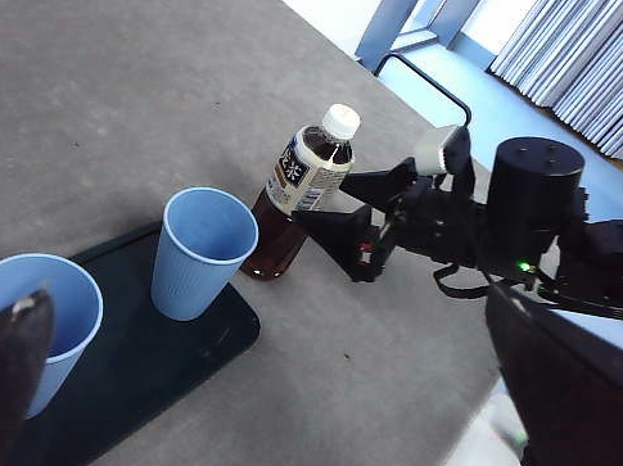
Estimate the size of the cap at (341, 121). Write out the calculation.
Real span ≈ 3.1 cm
Edge pixels: (326, 111), (355, 131)
Span in the image = √((355 − 326)² + (131 − 111)²) = 35 px
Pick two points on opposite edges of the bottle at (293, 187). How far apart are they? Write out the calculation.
Real span ≈ 5.8 cm
Edge pixels: (272, 174), (322, 205)
Span in the image = √((322 − 272)² + (205 − 174)²) = 59 px
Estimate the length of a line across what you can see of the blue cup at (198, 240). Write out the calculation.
Real span ≈ 12.4 cm
Edge pixels: (152, 299), (233, 197)
Span in the image = √((233 − 152)² + (299 − 197)²) = 130 px
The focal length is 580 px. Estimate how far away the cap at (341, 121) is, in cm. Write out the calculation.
Depth = focal length × real span / span in the image = 580 × 3.1 / 35 = 51.4 cm
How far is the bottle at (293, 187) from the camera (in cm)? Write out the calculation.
Depth = focal length × real span / span in the image = 580 × 5.8 / 59 = 57.0 cm
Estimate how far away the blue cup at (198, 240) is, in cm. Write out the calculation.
Depth = focal length × real span / span in the image = 580 × 12.4 / 130 = 55.3 cm
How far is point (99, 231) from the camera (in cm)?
59.8
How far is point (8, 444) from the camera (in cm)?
10.6
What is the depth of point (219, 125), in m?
0.812
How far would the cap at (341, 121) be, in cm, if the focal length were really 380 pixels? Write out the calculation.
Depth = focal length × real span / span in the image = 380 × 3.1 / 35 = 33.7 cm
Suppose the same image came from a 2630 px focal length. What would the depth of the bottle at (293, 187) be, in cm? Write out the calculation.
Depth = focal length × real span / span in the image = 2630 × 5.8 / 59 = 258.5 cm
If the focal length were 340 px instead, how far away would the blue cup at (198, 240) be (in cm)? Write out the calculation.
Depth = focal length × real span / span in the image = 340 × 12.4 / 130 = 32.4 cm
